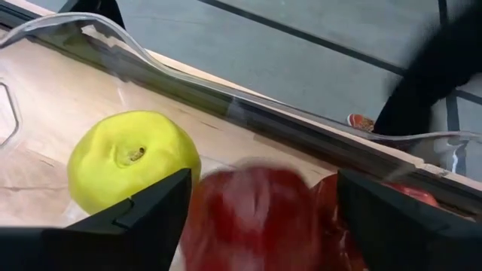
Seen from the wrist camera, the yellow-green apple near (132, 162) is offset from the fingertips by 0.069 m left.
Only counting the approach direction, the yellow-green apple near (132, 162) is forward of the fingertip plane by 0.023 m.
